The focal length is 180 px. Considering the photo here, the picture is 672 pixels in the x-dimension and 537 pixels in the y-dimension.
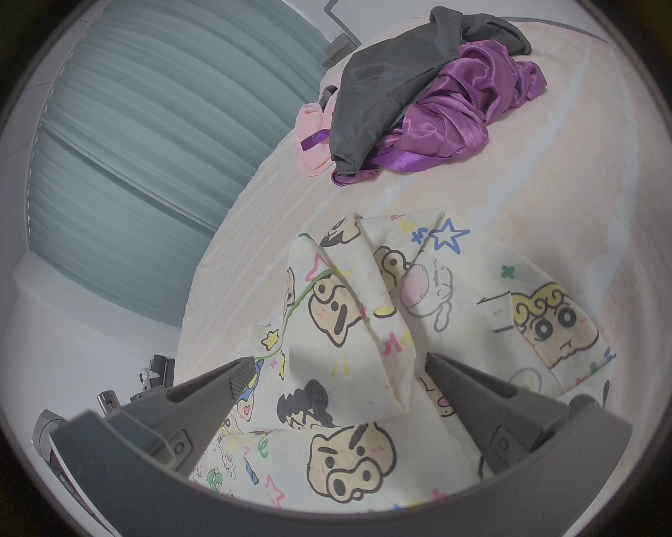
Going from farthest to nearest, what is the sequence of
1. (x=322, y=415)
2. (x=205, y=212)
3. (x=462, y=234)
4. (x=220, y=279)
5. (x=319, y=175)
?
(x=205, y=212) > (x=220, y=279) > (x=319, y=175) > (x=462, y=234) > (x=322, y=415)

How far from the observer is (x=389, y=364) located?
7.5cm

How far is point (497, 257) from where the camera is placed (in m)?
0.079

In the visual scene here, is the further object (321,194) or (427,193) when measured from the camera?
(321,194)

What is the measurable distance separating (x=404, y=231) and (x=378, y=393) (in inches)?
3.58

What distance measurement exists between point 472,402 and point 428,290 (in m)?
0.065

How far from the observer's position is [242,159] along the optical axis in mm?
1133

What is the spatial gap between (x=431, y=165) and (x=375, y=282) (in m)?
0.116

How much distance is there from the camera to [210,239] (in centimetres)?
139.5

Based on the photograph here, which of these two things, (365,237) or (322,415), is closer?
(322,415)

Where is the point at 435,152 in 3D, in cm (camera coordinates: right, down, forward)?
(7.9, -9.2, 11.7)

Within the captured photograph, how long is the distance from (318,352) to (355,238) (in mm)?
69

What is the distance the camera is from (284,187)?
0.381m

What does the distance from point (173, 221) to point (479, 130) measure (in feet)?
5.990

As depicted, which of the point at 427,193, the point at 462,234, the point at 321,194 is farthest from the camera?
the point at 321,194

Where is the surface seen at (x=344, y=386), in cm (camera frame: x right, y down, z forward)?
(0.5, 5.7, 7.8)

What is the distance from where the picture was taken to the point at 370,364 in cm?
7.6

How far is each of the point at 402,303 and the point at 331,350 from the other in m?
0.052

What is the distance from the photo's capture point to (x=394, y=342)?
0.078 meters

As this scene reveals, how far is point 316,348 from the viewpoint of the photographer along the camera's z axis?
3.78 inches

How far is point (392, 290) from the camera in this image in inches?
4.45

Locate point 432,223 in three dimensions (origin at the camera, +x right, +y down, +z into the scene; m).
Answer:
(0.063, -0.030, 0.108)

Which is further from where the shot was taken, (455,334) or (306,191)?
(306,191)
